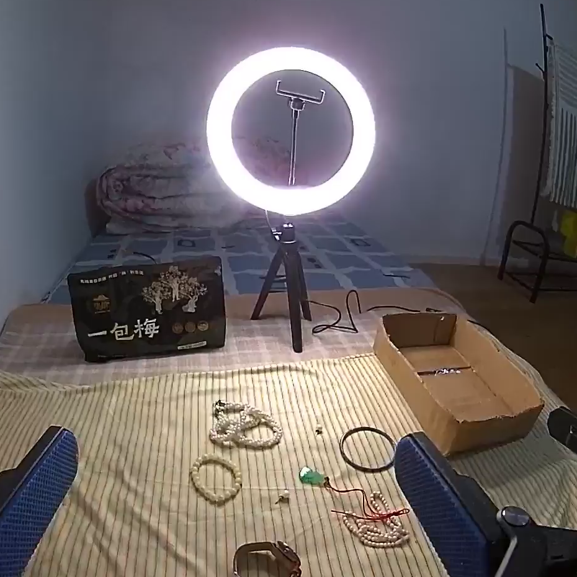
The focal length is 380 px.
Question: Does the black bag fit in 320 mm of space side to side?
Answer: Yes.

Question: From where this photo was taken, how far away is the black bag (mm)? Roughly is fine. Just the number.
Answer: 578

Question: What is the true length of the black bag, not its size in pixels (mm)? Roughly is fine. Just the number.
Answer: 237

